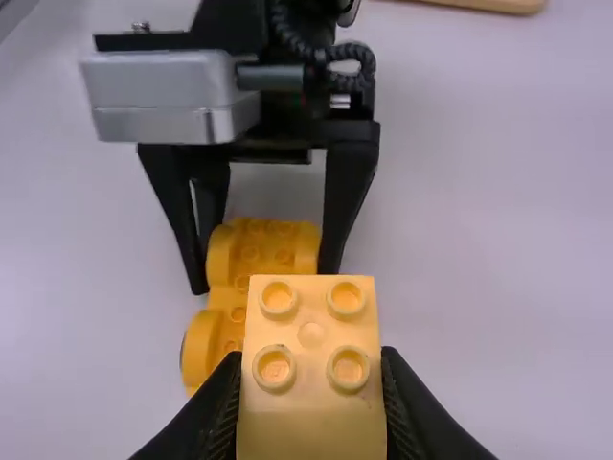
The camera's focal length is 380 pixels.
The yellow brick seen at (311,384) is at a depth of 3 inches.
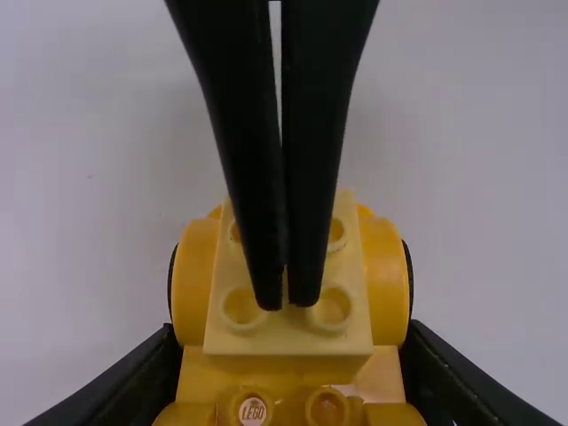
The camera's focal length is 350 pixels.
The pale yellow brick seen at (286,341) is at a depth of 3 inches.
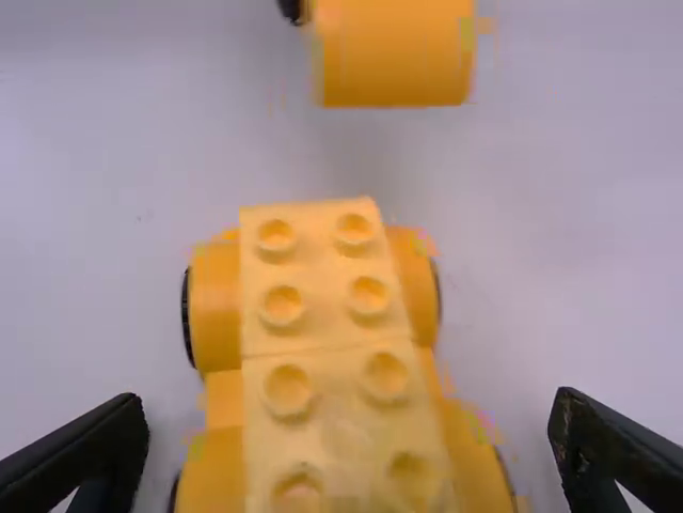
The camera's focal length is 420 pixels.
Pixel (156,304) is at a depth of 5 inches.
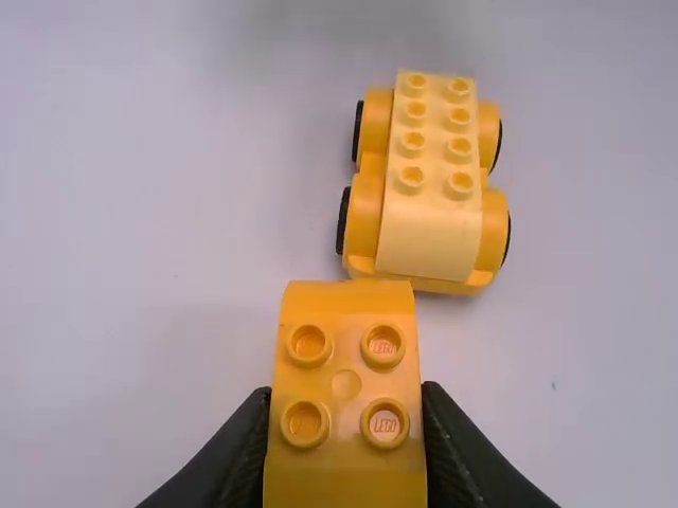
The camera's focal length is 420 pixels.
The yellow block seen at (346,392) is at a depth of 3 inches.
